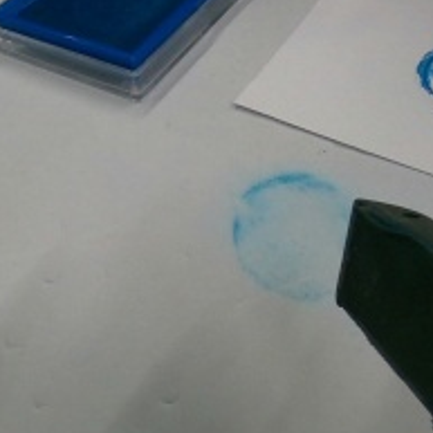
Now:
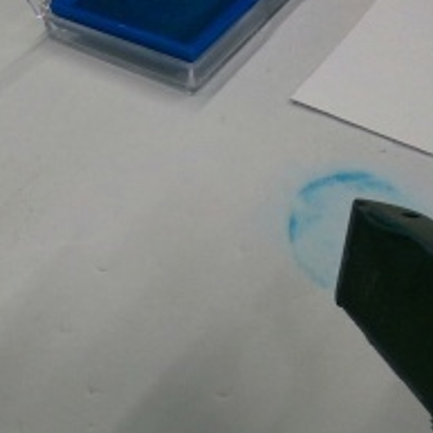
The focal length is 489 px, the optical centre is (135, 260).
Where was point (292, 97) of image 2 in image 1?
[235, 101]
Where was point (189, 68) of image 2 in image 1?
[132, 76]
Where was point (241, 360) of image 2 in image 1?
[187, 366]
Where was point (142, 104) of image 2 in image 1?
[88, 113]
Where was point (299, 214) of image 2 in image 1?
[243, 216]
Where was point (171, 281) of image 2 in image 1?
[118, 290]
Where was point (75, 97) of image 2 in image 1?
[21, 108]
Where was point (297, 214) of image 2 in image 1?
[241, 216]
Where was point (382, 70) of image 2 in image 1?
[322, 72]
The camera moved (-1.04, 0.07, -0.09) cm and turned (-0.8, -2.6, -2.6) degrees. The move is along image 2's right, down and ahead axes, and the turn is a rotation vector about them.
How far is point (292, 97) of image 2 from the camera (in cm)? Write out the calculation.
Match in image 1: (235, 101)
Lens distortion: small
Without the rotation = (235, 101) rotated by (0.8, 2.6, 2.6) degrees = (266, 97)
Parallax in x = 266 - 292 = -26 px
Pixels from centre = 266 - 135 = 131 px
Depth = (focal length * move right - pixels from centre * move ahead) / parallax = (489 * (-1.04) - 131 * (-0.09)) / (-26) = (-508.56 - (-11.79)) / (-26) = -496.77 / (-26) = 19.1 cm
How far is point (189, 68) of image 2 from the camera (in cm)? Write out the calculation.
Match in image 1: (132, 76)
Lens distortion: small
Without the rotation = (132, 76) rotated by (0.8, 2.6, 2.6) degrees = (163, 69)
Parallax in x = 163 - 189 = -26 px
Pixels from centre = 163 - 135 = 28 px
Depth = (focal length * move right - pixels from centre * move ahead) / parallax = (489 * (-1.04) - 28 * (-0.09)) / (-26) = (-508.56 - (-2.52)) / (-26) = -506.04 / (-26) = 19.5 cm
